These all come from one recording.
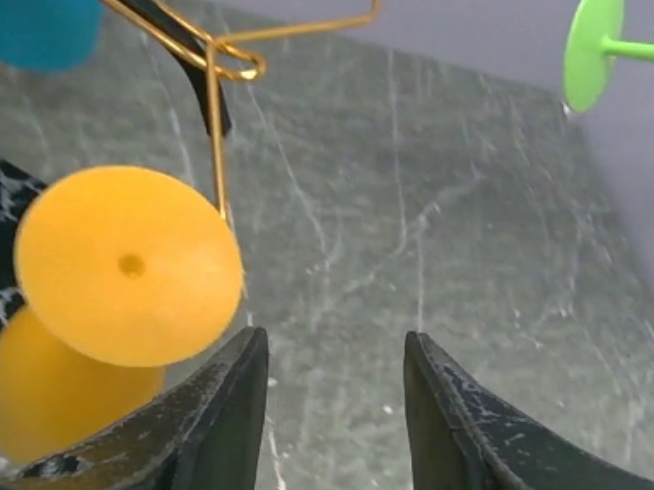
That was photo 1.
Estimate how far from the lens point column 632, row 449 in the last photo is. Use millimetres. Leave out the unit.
714
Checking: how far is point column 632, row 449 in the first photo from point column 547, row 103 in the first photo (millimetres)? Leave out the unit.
540
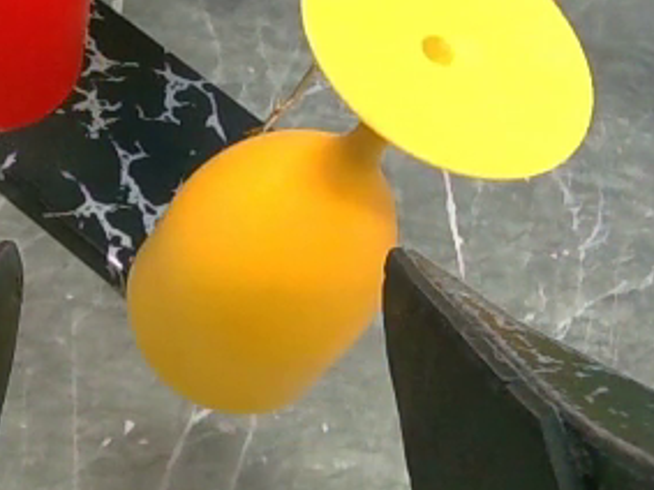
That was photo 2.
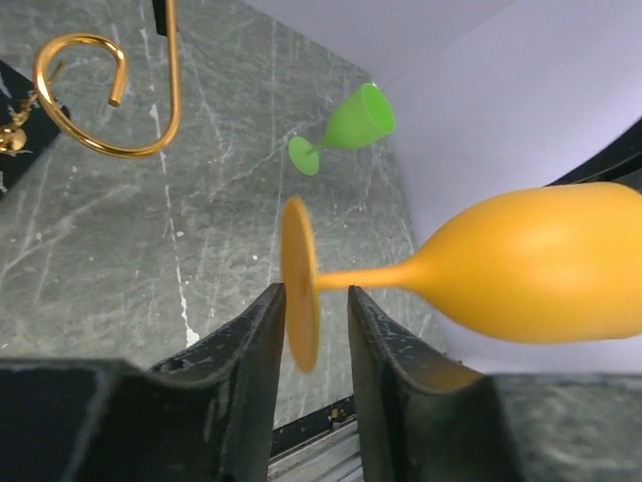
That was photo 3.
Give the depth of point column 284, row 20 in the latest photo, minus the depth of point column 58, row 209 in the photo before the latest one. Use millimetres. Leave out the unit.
328
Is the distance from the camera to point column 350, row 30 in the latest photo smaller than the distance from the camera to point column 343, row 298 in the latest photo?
No.
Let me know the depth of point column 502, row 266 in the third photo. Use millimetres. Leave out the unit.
165
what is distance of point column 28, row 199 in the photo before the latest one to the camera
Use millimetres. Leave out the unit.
449
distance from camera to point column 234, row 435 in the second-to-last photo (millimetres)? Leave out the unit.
446
